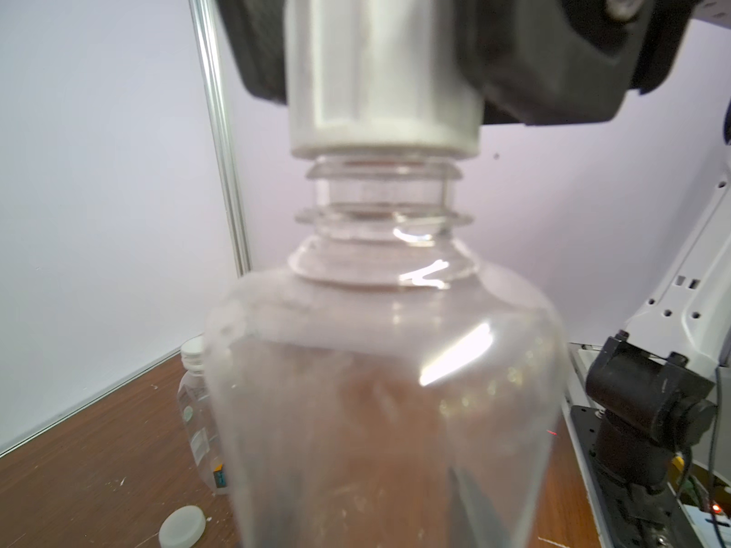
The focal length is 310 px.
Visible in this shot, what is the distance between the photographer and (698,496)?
304 mm

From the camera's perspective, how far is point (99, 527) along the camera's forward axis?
11.74 inches

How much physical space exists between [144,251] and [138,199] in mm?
88

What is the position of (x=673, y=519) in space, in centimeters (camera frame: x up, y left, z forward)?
(-22.5, -30.4, 28.2)

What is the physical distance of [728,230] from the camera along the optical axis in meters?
0.266

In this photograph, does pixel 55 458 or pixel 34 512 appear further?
pixel 55 458

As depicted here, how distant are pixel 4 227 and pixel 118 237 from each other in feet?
0.435

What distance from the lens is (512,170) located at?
53.3 centimetres

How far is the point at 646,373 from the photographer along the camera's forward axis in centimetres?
28.3

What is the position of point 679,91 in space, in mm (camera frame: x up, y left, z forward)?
(235, -433, 442)

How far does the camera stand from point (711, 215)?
28.1 centimetres

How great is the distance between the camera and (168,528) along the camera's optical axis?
0.291m

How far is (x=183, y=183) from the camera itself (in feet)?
2.075

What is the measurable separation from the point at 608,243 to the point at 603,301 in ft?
0.324

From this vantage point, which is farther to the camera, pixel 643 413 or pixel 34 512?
pixel 34 512

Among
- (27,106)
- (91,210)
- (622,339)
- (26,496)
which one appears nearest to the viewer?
(622,339)

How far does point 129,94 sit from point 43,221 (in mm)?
237

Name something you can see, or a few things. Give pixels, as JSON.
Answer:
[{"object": "rounded bottle", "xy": [382, 379]}, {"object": "white cap", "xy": [382, 94]}]
